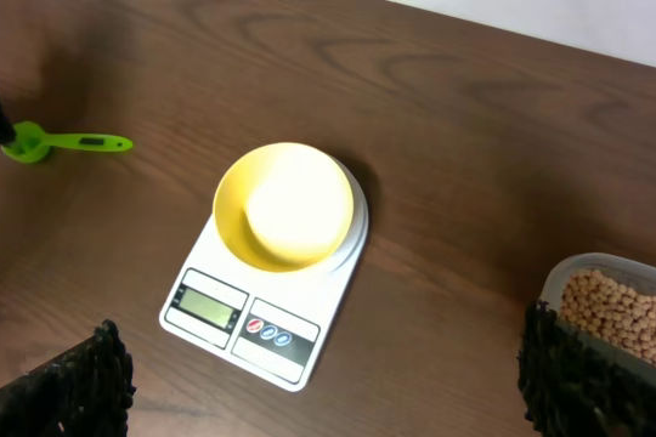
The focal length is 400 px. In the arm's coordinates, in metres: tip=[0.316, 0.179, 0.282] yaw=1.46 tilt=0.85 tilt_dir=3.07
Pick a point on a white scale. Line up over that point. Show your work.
White scale: at (253, 315)
Going straight down, the gripper lands at: (330, 385)
Offset right in the picture ≈ -0.069 m
Offset up in the picture ≈ 0.059 m
Picture right, in the arm's axes = (cos(yaw), sin(yaw)) = (cos(1.46), sin(1.46)) = (0.111, 0.994)
Picture up, in the arm's axes = (-sin(yaw), cos(yaw)) = (-0.994, 0.111)
Move = offset right × picture right + offset up × picture up = -0.069 × (0.111, 0.994) + 0.059 × (-0.994, 0.111) = (-0.066, -0.062) m
Goal = tip + move = (0.316, 0.179) + (-0.066, -0.062) = (0.250, 0.117) m
Length of the move = √((-0.066)² + (-0.062)²) = 0.091 m
Lined up already (within 0.02 m)? 0.091 ≥ 0.02, so no
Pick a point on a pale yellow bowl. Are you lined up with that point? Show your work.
Pale yellow bowl: at (283, 196)
Going straight down, the gripper lands at: (330, 385)
Offset right in the picture ≈ -0.042 m
Offset up in the picture ≈ 0.165 m
Picture right, in the arm's axes = (cos(yaw), sin(yaw)) = (cos(1.46), sin(1.46)) = (0.111, 0.994)
Picture up, in the arm's axes = (-sin(yaw), cos(yaw)) = (-0.994, 0.111)
Move = offset right × picture right + offset up × picture up = -0.042 × (0.111, 0.994) + 0.165 × (-0.994, 0.111) = (-0.169, -0.023) m
Goal = tip + move = (0.316, 0.179) + (-0.169, -0.023) = (0.147, 0.156) m
Length of the move = √((-0.169)² + (-0.023)²) = 0.171 m
Lined up (within 0.02 m)? 0.171 ≥ 0.02, so no
